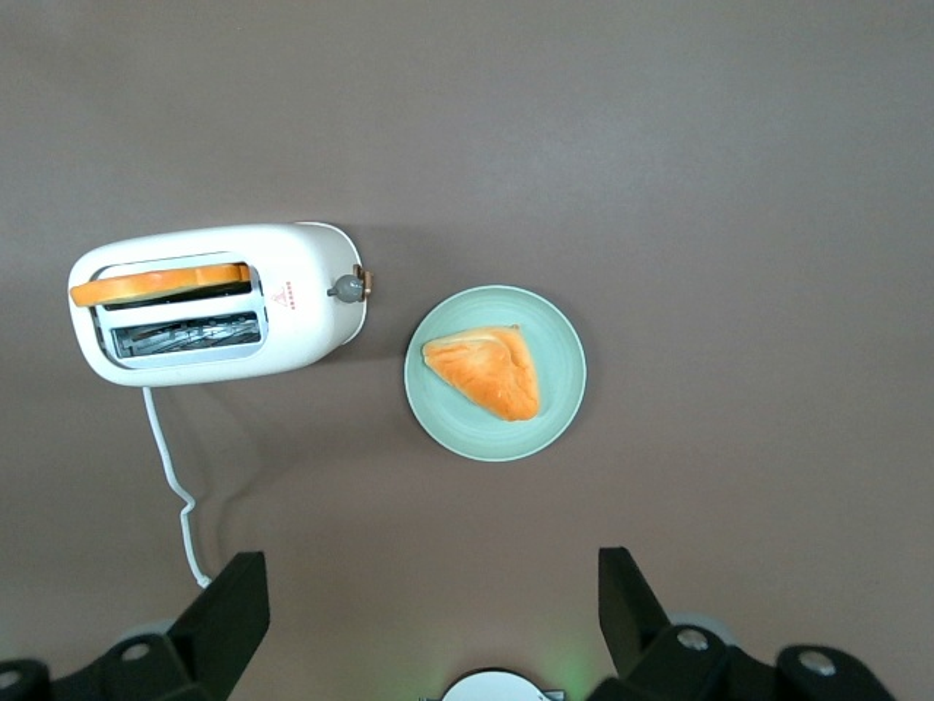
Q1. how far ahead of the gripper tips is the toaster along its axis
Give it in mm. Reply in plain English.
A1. I'd say 325 mm.

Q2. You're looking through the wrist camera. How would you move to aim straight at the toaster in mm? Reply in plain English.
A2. Go 201 mm to the left and 53 mm up.

